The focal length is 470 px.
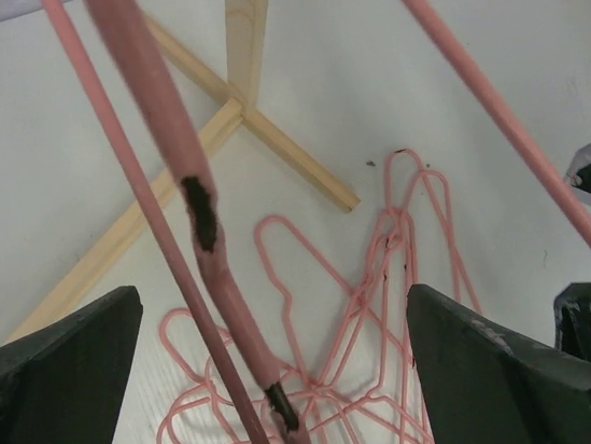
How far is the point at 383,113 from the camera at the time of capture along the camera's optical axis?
455 mm

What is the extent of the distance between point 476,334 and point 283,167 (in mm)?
350

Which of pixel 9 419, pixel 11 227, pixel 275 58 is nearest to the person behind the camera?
pixel 9 419

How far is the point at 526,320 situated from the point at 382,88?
0.259 meters

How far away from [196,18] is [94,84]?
0.116 m

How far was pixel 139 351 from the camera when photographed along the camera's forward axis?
1.305 ft

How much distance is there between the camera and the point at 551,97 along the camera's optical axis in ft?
1.565

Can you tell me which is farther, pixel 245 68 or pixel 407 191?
pixel 407 191

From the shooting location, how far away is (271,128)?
41.8cm

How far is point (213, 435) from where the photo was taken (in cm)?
39.5

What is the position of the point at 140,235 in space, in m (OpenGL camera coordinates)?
(-0.139, -0.012, -0.413)

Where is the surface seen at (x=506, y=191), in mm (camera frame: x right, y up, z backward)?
(204, 29, -457)

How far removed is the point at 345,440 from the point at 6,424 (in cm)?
38.0

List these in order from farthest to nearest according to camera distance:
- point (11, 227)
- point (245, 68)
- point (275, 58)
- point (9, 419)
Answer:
point (275, 58) > point (11, 227) > point (245, 68) > point (9, 419)

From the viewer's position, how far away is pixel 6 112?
415mm

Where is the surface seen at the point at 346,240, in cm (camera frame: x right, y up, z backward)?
(4.6, -1.8, -43.3)

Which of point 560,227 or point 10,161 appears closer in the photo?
point 10,161

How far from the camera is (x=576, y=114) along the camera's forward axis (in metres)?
0.477

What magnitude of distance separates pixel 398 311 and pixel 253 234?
151 mm

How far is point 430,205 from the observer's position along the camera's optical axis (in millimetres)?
446

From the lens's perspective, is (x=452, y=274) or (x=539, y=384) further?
(x=452, y=274)

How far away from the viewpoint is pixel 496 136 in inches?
18.31

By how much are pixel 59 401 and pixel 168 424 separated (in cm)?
33.7
